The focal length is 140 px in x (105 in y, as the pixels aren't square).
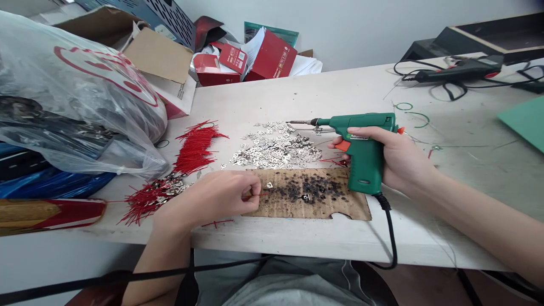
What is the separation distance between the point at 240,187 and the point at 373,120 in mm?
224

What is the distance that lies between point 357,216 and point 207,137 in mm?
353

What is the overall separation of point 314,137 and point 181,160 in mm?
308

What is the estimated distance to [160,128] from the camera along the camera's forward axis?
28.9 cm

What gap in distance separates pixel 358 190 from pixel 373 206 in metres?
0.049

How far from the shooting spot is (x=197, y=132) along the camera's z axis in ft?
1.101

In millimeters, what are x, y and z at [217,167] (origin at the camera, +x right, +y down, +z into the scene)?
(-119, 40, 299)

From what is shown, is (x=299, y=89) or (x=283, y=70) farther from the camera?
(x=283, y=70)

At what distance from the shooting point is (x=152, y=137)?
27.9 centimetres

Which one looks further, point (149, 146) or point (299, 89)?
point (299, 89)

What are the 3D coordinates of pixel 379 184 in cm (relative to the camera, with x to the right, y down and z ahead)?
(14.9, 5.7, 18.9)

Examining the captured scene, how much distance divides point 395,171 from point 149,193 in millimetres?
418

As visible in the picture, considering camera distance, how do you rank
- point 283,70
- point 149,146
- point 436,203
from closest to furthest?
point 436,203, point 149,146, point 283,70

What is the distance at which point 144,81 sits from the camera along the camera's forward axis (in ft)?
0.897

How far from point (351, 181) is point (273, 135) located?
0.655 ft

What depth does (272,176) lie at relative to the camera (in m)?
0.261

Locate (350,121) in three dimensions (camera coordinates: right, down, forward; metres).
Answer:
(0.123, -0.066, 0.212)

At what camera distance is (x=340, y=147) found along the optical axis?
22.6 cm

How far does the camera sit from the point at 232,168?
293mm

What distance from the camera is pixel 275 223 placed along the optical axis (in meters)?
0.222

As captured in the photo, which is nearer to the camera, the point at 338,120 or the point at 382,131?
the point at 382,131

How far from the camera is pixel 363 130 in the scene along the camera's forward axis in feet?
0.606

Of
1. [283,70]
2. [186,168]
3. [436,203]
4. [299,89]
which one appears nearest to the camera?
[436,203]
